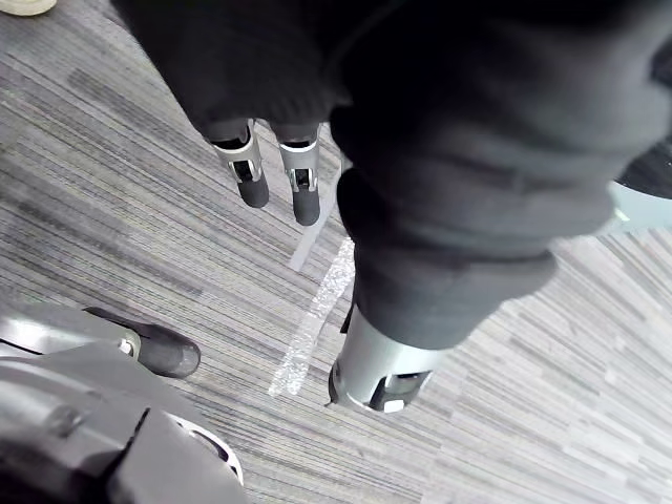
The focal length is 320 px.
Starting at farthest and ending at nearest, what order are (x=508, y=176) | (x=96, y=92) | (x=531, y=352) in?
1. (x=531, y=352)
2. (x=96, y=92)
3. (x=508, y=176)

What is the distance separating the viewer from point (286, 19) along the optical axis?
6.8 cm

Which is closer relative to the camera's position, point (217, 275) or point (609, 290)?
point (217, 275)

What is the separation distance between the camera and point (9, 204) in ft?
1.466

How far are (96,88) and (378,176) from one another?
2.030 feet

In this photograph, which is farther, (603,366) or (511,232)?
(603,366)

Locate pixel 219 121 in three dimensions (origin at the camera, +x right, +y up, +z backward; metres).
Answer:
(-0.042, 0.047, -0.106)

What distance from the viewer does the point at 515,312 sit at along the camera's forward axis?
80.6 cm

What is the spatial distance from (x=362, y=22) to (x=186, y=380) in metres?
0.591

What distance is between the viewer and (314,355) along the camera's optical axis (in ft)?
2.004

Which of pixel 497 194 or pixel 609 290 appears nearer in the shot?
pixel 497 194

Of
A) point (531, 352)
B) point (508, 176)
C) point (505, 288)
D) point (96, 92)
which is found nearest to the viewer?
point (508, 176)

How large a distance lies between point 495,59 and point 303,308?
0.573 metres

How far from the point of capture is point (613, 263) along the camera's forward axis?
937 millimetres

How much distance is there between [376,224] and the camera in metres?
0.074

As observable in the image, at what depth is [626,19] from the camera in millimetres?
43

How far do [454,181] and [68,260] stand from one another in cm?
59.3

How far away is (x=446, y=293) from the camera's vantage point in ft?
0.260

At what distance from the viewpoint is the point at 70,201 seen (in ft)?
1.548

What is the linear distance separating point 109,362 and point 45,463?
95 mm

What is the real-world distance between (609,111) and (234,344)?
1.909 feet

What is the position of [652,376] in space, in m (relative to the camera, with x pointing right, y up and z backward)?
(0.980, -0.365, -1.005)

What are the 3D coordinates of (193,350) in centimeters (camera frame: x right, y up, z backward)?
(-25.2, -14.7, -52.9)
